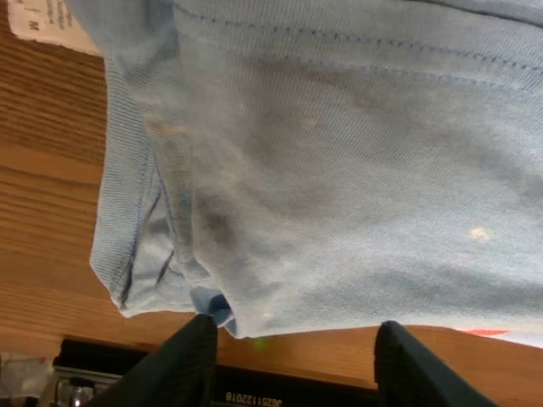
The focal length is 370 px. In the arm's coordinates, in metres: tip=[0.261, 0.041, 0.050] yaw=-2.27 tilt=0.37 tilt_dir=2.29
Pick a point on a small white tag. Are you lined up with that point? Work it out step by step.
Small white tag: pixel (42, 22)
Where the gripper would land: (305, 197)
Gap right in the picture ≈ -0.074 m
Gap up in the picture ≈ 0.053 m
Picture right, in the arm's axes = (cos(yaw), sin(yaw)) = (cos(-2.27), sin(-2.27)) = (-0.644, -0.765)
Picture up, in the arm's axes = (-sin(yaw), cos(yaw)) = (0.765, -0.644)
Move = gap right · picture right + gap up · picture up = -0.074 · (-0.644, -0.765) + 0.053 · (0.765, -0.644) = (0.088, 0.022) m
Goal = tip + move = (0.261, 0.041) + (0.088, 0.022) = (0.349, 0.063) m
Distance to move = √(0.088² + 0.022²) = 0.091 m
Lined up (within 0.02 m)? 0.091 ≥ 0.02, so no
